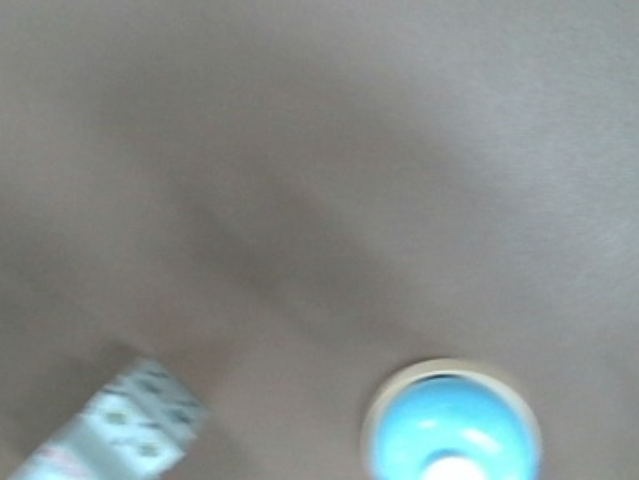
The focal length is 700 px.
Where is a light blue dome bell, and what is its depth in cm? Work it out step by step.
Location: (451, 437)
Edge pixels: (363, 429), (540, 460)
Span in the image = √((540 - 363)² + (460 - 429)²) = 180 px
Real span ≈ 6.5 cm
Depth = focal length × real span / span in the image = 700 × 6.5 / 180 = 25.3 cm
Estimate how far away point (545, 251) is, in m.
0.26
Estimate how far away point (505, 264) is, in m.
0.26
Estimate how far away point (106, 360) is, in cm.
30.5
